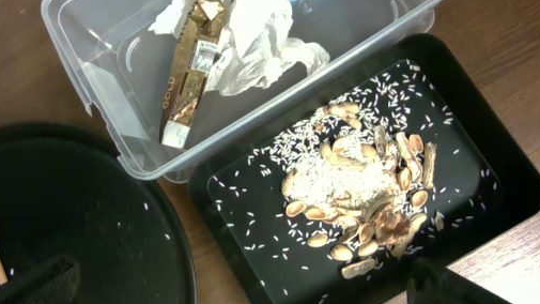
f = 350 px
| lens-to-surface at [159, 271] distance (meters) | 0.35 |
| camera-to-surface at [246, 279] distance (meters) | 0.33 |
| range to the surface at [17, 131] (meters) | 0.35 |
| the surface at [261, 28] distance from viewpoint (meters) | 0.34 |
| distance camera to the surface at [243, 251] (meters) | 0.35 |
| the surface at [418, 154] depth estimate (meters) | 0.35 |
